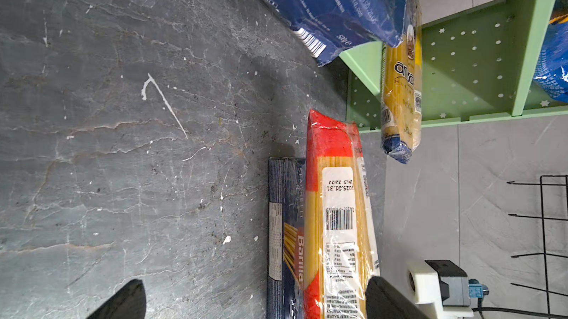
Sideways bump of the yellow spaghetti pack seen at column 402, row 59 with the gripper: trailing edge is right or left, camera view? Left.
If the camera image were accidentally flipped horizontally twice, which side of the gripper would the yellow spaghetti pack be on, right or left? Right.
